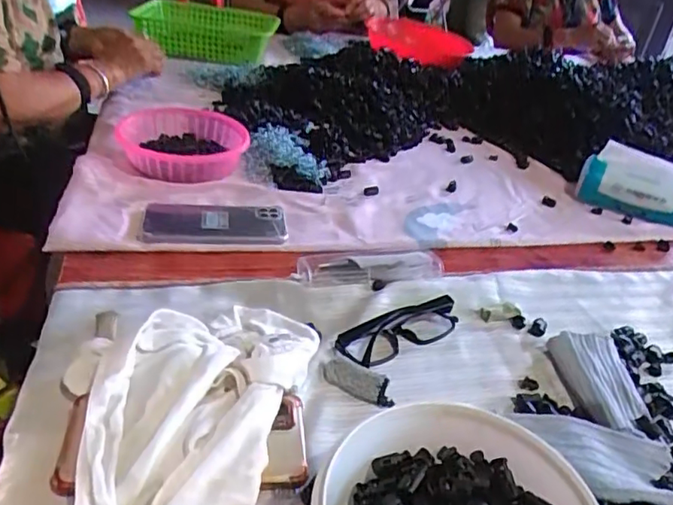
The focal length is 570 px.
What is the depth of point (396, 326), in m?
0.527
